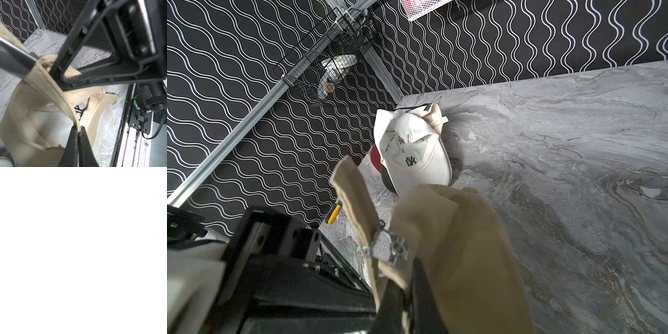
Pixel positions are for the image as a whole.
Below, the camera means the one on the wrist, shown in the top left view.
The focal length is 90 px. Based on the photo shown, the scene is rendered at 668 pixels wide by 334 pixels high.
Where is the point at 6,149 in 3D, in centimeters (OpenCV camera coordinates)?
(-29.6, 23.6, 35.5)

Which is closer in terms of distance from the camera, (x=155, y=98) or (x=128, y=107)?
(x=155, y=98)

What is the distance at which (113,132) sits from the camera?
360mm

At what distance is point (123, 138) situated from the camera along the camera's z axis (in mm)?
350

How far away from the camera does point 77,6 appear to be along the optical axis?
0.393 metres

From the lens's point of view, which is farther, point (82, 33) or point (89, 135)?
point (89, 135)

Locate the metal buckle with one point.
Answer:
(9, 60)

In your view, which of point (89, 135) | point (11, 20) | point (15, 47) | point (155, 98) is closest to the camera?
point (15, 47)

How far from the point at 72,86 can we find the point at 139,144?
37.8 centimetres

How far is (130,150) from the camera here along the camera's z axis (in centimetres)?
33.4

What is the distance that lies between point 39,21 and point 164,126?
923mm

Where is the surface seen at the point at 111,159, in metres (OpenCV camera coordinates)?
(0.091, 0.236, 0.328)

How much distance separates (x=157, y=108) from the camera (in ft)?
0.878

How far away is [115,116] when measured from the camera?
0.382m

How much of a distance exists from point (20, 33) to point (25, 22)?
8.1 centimetres

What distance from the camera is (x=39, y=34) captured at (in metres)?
0.638

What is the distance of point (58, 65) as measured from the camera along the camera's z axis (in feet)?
0.236

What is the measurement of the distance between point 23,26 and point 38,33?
10.1 centimetres
